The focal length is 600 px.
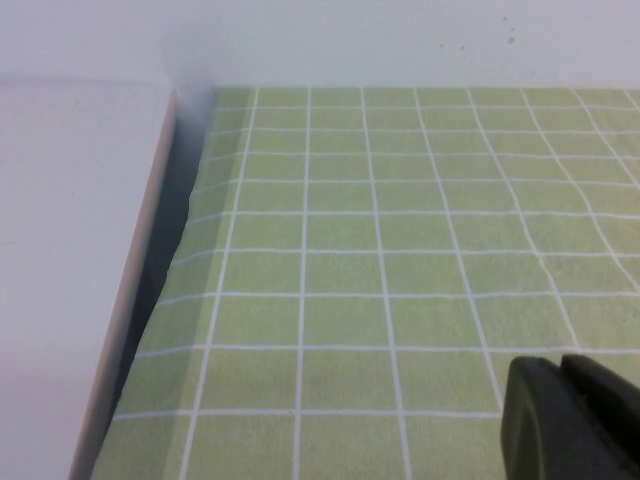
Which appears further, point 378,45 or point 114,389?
point 378,45

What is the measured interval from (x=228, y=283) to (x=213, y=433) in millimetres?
100

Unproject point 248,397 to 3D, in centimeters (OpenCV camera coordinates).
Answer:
(-3.1, 6.9, 27.8)

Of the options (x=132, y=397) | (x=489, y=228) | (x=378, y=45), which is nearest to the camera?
(x=132, y=397)

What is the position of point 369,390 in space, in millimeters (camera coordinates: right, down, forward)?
(25, 67, 282)

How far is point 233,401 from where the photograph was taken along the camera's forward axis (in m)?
0.28

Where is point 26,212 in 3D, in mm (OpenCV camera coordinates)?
(-197, -24, 415)

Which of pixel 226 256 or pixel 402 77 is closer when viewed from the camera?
pixel 226 256

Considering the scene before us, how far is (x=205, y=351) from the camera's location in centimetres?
30.0

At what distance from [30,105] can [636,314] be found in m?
0.51

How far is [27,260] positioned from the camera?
1.230 ft

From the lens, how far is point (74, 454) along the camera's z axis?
0.27 metres

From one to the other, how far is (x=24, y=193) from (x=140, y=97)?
0.17 m

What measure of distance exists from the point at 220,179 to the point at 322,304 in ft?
0.52

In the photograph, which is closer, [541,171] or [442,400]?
[442,400]

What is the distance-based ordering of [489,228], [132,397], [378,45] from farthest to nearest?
1. [378,45]
2. [489,228]
3. [132,397]

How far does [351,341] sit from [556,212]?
0.616 feet

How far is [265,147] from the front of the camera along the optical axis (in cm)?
47.9

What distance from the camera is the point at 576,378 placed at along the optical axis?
9.9 centimetres

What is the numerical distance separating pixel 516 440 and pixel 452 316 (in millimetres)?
222

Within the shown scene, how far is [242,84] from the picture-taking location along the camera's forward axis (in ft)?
1.90

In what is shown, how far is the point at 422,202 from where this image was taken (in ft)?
1.36

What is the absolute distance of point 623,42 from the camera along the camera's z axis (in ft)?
1.83
